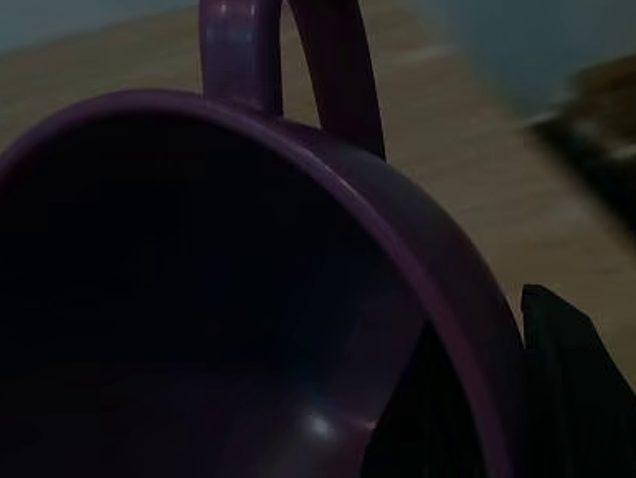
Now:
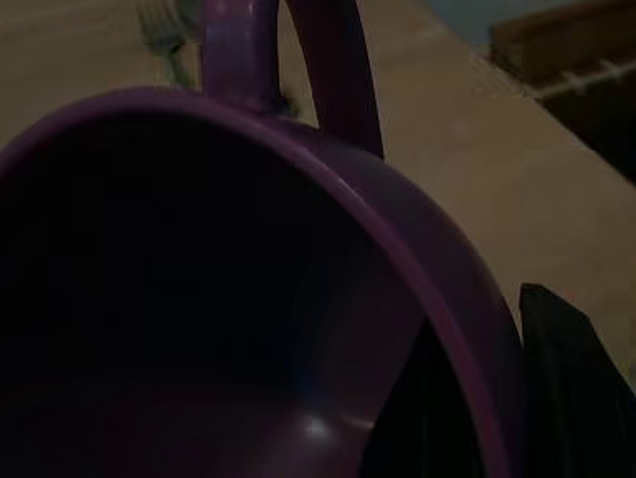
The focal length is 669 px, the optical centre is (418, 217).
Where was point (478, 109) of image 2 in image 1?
hidden
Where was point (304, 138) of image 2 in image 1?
on the gripper
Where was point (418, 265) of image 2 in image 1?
on the gripper
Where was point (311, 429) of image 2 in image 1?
moved
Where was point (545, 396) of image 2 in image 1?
on the gripper
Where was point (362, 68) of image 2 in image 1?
on the gripper
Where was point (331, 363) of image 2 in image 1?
moved
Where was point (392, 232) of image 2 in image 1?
on the gripper
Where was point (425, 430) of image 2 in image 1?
on the gripper
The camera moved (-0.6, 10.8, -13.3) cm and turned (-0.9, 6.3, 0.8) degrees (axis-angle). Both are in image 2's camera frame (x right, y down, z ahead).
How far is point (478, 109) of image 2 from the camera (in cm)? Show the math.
In image 1: hidden, so can't triangulate
Depth ≈ 33.4 cm
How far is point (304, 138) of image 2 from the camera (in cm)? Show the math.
In image 1: it moves with the camera, so can't triangulate
Depth ≈ 7.3 cm
